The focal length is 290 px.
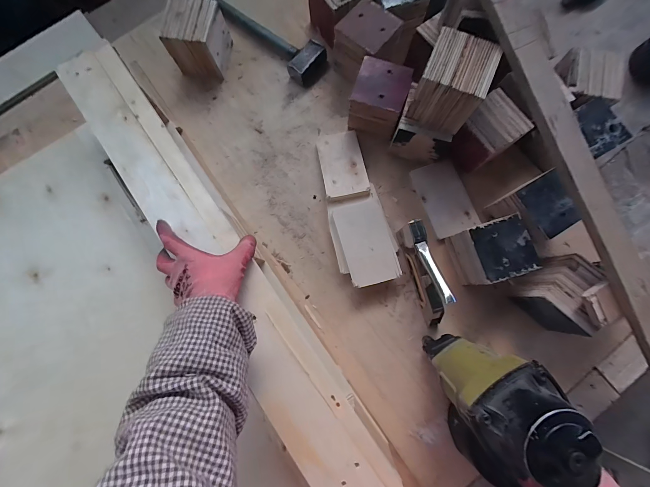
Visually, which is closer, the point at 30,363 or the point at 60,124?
the point at 30,363

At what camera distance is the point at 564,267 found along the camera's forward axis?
1.417 ft

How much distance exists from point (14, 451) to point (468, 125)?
34.96 inches

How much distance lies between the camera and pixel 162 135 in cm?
42.3

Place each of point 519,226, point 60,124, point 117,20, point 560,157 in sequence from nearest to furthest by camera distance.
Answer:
1. point 560,157
2. point 519,226
3. point 60,124
4. point 117,20

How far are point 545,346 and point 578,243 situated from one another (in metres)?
0.190

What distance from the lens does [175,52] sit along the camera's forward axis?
54.2cm

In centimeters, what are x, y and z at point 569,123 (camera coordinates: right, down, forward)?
(32.7, -16.1, 38.4)

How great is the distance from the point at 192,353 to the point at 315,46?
600mm

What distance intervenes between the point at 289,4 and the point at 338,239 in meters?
0.547

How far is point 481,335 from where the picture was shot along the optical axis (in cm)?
50.4

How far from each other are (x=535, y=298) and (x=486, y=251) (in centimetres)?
11.2

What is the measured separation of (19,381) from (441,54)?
32.26 inches

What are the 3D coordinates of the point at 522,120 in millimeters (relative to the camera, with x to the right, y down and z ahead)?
(322, -201, 467)

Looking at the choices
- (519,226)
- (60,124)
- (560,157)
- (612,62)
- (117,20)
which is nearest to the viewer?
(560,157)

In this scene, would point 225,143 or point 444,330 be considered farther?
point 225,143

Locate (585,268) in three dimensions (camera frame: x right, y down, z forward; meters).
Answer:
(0.395, 0.038, 0.434)

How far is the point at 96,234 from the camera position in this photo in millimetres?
500

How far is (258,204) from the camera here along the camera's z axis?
553 millimetres

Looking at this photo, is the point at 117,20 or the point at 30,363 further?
the point at 117,20

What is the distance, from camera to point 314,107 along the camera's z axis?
584mm

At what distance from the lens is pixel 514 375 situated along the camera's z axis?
0.288m

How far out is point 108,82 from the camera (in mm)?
438
